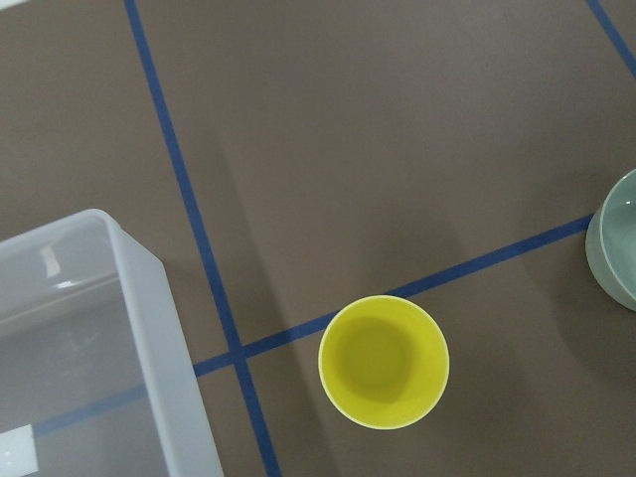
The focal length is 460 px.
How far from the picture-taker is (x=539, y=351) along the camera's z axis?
34.7 cm

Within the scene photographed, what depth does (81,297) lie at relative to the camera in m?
0.374

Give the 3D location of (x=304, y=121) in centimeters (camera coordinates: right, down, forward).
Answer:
(-1.2, -10.4, 40.4)

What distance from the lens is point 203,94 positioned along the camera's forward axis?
0.416m

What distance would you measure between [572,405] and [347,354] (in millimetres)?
168

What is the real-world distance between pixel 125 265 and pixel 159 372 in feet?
0.218

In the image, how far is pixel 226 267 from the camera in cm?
37.4

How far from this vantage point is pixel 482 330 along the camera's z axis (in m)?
0.353

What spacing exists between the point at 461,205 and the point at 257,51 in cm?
23.0

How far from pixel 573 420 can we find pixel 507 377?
0.179ft

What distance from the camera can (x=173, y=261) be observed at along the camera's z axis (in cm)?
37.8

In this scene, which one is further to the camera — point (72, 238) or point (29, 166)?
point (29, 166)

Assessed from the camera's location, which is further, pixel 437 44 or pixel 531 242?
pixel 437 44

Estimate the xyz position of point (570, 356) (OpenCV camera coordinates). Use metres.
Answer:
(0.189, 0.086, 0.345)

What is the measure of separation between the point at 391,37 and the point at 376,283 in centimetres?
22.8

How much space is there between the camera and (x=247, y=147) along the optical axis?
401mm

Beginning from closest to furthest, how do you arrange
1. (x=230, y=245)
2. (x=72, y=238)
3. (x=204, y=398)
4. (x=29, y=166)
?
1. (x=72, y=238)
2. (x=204, y=398)
3. (x=230, y=245)
4. (x=29, y=166)

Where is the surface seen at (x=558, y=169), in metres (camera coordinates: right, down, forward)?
(0.198, -0.059, 0.381)

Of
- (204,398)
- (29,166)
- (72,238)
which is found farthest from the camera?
(29,166)

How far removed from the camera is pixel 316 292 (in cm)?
36.6

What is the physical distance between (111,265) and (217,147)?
0.431 feet

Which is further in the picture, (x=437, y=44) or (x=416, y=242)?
(x=437, y=44)

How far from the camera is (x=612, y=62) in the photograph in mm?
403
